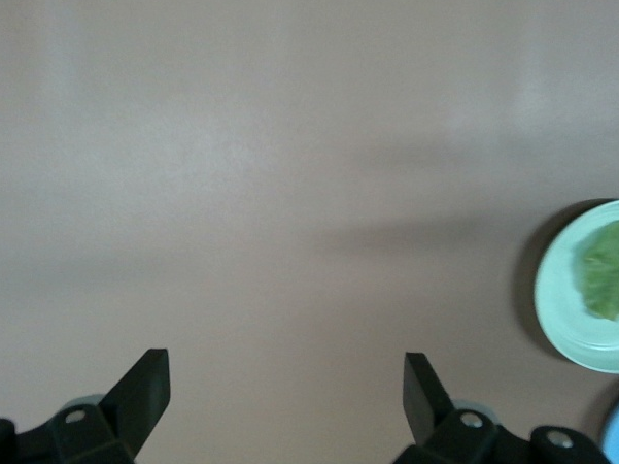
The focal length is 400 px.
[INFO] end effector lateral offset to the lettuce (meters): right by 0.341
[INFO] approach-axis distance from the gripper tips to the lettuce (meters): 0.279
